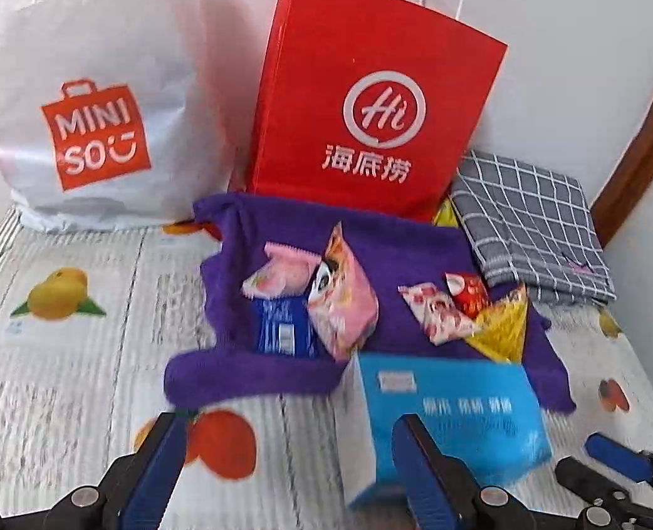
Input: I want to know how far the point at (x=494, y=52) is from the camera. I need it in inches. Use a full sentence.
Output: The estimated depth of the point at (x=494, y=52) from the camera is 12.9 inches.
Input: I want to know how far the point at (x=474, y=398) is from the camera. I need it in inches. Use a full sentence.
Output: The estimated depth of the point at (x=474, y=398) from the camera is 9.5 inches.
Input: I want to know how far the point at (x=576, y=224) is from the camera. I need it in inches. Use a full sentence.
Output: The estimated depth of the point at (x=576, y=224) from the camera is 22.3 inches.
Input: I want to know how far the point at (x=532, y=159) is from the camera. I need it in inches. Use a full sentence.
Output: The estimated depth of the point at (x=532, y=159) from the camera is 22.4 inches.
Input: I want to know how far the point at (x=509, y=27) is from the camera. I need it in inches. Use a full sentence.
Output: The estimated depth of the point at (x=509, y=27) from the camera is 15.9 inches.
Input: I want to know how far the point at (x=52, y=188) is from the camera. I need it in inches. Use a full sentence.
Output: The estimated depth of the point at (x=52, y=188) from the camera is 11.3 inches.
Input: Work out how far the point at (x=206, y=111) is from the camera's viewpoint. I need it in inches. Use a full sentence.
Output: The range from the camera to the point at (x=206, y=111) is 12.5 inches.
